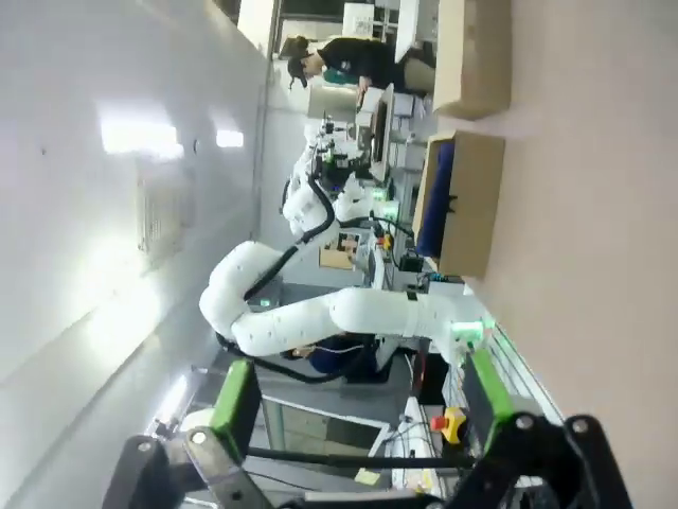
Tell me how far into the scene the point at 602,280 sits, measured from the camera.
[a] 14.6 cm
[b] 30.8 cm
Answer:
b
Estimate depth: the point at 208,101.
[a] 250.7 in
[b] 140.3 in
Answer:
b
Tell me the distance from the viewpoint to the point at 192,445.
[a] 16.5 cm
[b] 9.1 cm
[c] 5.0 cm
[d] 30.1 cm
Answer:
b
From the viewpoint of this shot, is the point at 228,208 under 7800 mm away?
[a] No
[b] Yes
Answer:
b
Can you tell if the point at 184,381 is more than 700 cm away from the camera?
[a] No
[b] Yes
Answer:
a
